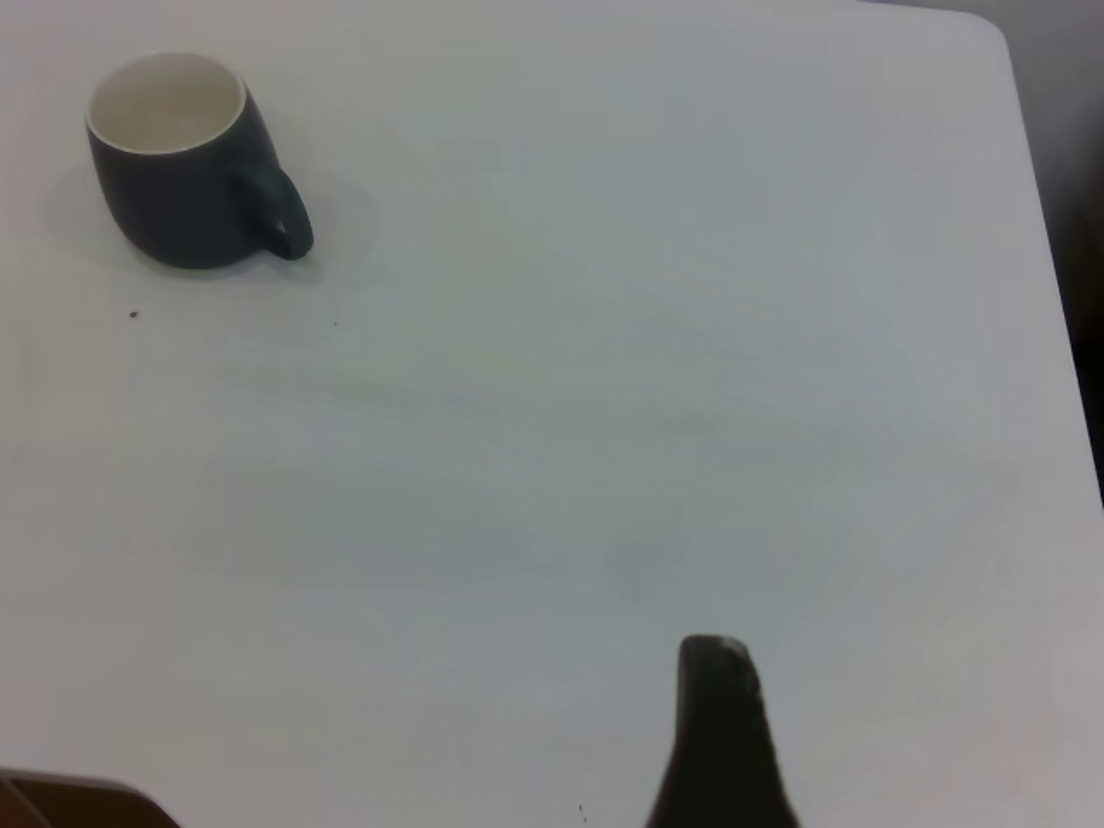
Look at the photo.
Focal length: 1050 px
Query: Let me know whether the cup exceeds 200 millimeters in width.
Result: no
